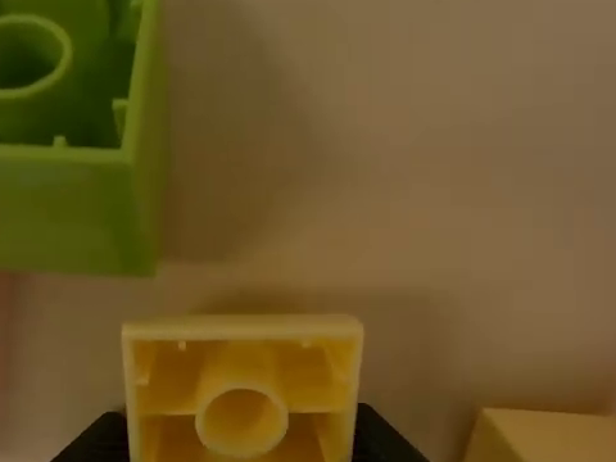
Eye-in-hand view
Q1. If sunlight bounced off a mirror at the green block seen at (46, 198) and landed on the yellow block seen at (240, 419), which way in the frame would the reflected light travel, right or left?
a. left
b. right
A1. b

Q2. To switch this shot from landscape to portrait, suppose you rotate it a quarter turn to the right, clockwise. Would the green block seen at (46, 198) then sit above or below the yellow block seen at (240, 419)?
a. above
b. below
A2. a

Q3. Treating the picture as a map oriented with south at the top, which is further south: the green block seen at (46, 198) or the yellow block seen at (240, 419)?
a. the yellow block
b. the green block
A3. b

